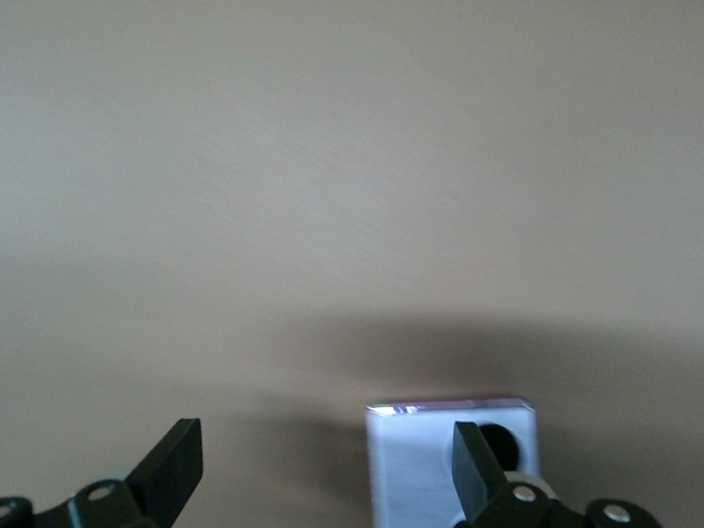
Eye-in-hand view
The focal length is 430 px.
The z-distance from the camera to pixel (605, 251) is 0.194 m.
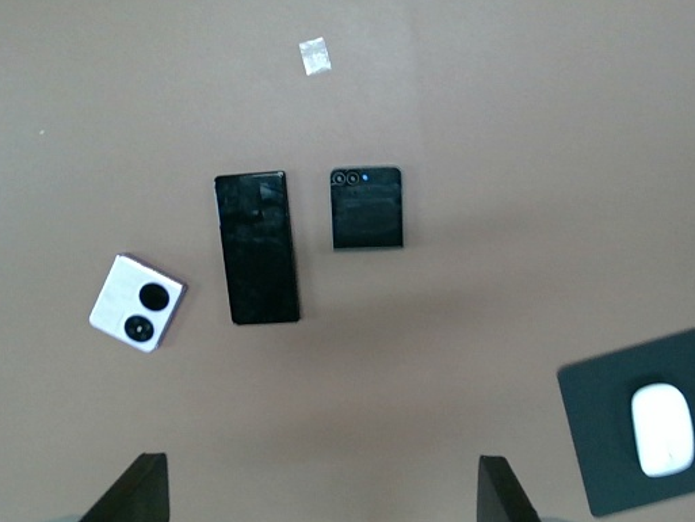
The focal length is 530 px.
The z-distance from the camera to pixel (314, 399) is 0.585 m.
